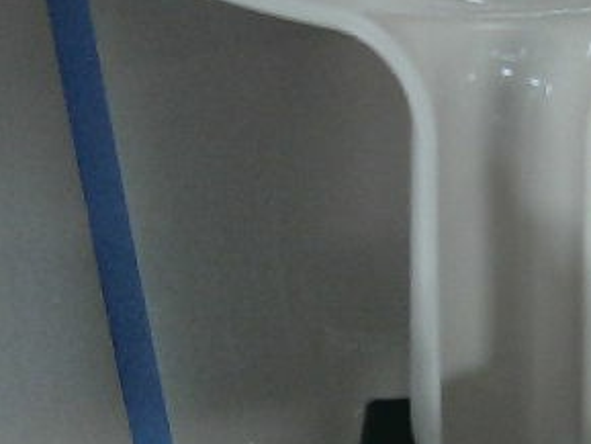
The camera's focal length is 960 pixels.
Question: Find the distance between the surface at (260,246) and the camera. Answer in m.
Answer: approx. 0.235 m

Question: Work out whether the surface at (587,140) or the surface at (223,424) is the more distant one.
Answer: the surface at (223,424)

Question: How far from the camera would you say the surface at (180,70) is in m?
Answer: approx. 0.233 m

Question: How far away from the viewer does the surface at (123,209) sit in m?
Answer: approx. 0.239 m

Question: How far does the camera sit from the surface at (313,195) in m?
Answer: approx. 0.233 m

Question: What is the distance between the camera and the surface at (587,56) in m?
Answer: approx. 0.155 m

Question: how far between the surface at (587,56) and the surface at (123,209)
Answer in m.
Answer: approx. 0.125 m

Question: Distance, the surface at (260,246) to the surface at (313,195) in m?
Answer: approx. 0.018 m

